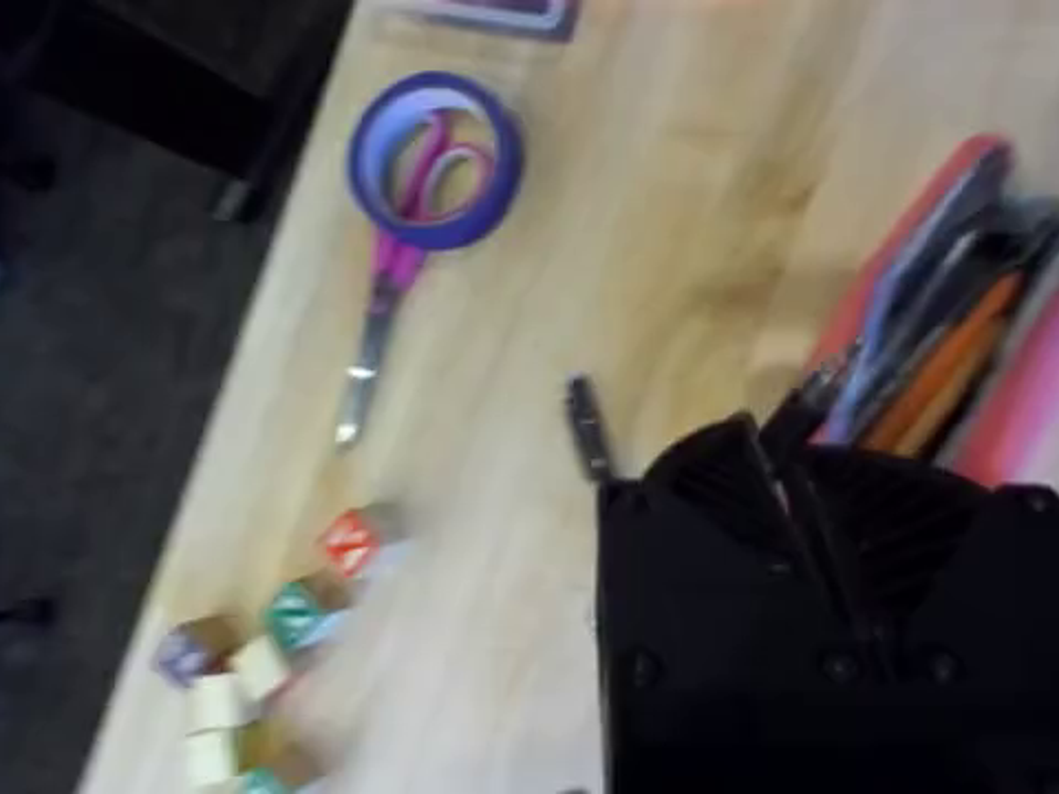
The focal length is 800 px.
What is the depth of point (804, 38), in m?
0.426
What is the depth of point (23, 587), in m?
1.766
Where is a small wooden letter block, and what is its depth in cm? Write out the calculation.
Pixel: (201, 640)
Opposite edges: (185, 625), (208, 672)
Span in the image = sqrt((208 - 185)^2 + (672 - 625)^2) = 52 px
True span: about 3.2 cm
Depth = focal length * true span / span in the image = 800 * 3.2 / 52 = 49.2 cm
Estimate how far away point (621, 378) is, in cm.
44.0
